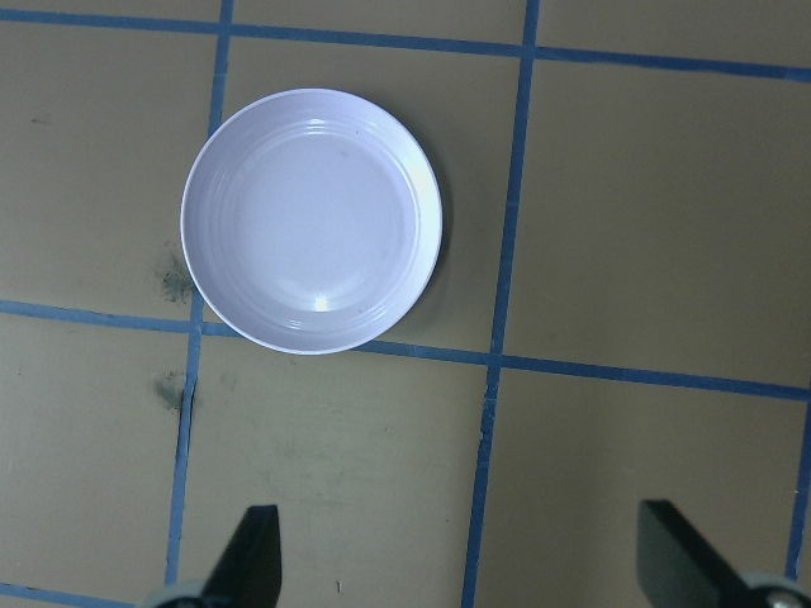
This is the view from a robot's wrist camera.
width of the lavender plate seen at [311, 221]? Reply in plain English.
The lavender plate seen at [311, 221] has a width of 19.9 cm.
